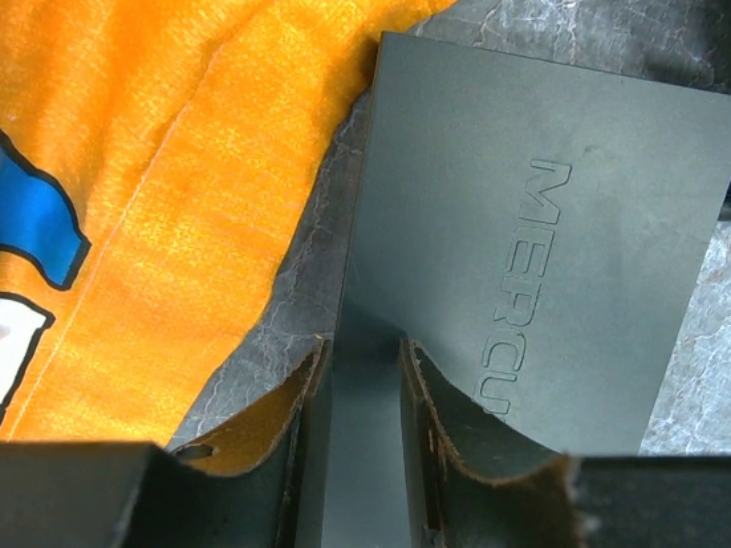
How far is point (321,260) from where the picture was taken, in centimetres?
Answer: 16.9 centimetres.
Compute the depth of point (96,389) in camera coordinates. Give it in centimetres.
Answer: 16.1 centimetres.
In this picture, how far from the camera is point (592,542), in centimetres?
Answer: 3.2 centimetres.
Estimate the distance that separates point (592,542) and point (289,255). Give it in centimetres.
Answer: 14.4 centimetres.
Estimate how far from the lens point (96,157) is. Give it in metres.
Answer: 0.131 metres.
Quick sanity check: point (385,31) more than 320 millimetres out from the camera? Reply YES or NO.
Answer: NO.
